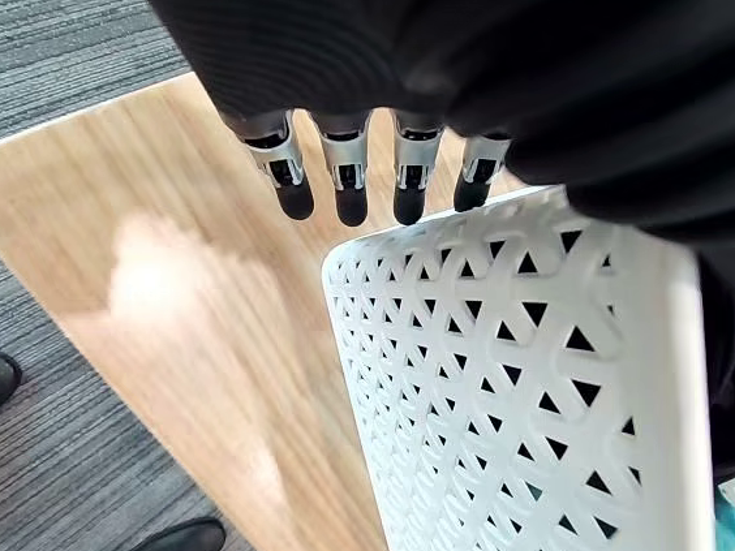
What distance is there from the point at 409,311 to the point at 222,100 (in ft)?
0.274

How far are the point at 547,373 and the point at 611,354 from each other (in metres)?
0.017

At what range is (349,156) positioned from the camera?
11.5cm

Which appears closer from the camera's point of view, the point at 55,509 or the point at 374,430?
the point at 374,430

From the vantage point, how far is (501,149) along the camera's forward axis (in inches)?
4.99

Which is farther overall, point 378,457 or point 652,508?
point 378,457

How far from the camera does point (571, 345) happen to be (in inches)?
3.32

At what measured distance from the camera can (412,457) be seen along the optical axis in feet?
0.560

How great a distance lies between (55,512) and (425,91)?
682mm

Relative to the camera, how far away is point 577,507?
0.090 metres

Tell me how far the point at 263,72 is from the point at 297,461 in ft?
0.712

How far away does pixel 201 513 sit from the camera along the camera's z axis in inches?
22.51

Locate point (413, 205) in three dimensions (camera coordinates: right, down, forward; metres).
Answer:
(0.017, -0.026, 0.145)

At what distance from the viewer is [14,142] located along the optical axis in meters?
0.162

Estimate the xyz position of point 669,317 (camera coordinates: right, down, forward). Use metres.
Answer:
(0.049, 0.007, 0.063)

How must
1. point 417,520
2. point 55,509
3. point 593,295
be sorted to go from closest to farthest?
1. point 593,295
2. point 417,520
3. point 55,509

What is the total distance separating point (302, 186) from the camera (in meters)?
0.134

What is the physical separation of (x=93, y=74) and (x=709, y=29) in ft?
2.496

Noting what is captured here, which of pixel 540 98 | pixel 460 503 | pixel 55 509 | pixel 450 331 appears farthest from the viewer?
pixel 55 509

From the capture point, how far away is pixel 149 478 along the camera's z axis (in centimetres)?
54.1

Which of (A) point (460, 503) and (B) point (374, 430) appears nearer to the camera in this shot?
(A) point (460, 503)

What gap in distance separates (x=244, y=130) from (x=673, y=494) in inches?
4.58

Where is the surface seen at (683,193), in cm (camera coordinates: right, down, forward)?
(3.7, -1.0, 4.6)
